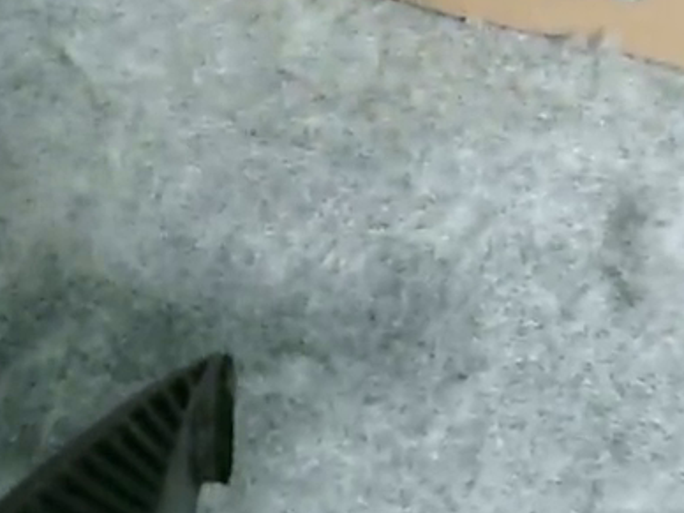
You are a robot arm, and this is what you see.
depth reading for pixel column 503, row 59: 8.4 inches
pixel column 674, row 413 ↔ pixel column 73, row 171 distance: 5.8 inches
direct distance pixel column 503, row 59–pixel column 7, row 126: 5.0 inches
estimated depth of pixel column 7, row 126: 7.1 inches
